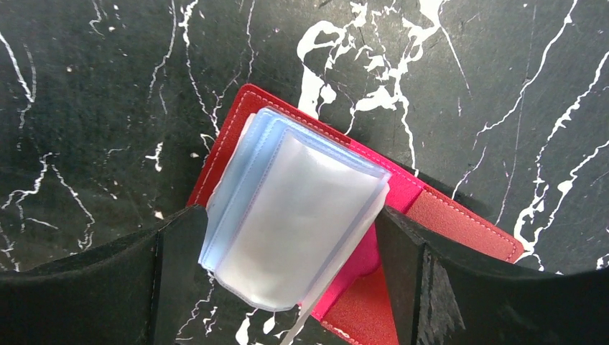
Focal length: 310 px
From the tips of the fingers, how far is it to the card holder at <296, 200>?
0.8 cm.

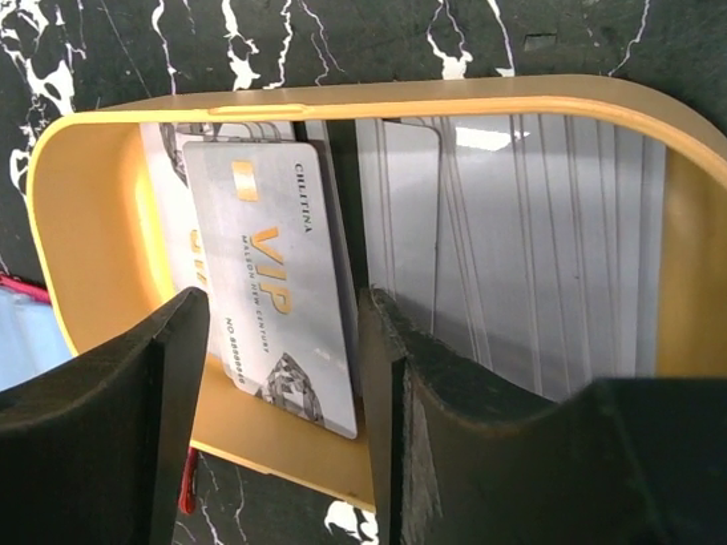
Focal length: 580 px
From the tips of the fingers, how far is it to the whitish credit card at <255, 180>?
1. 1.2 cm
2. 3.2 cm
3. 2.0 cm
2

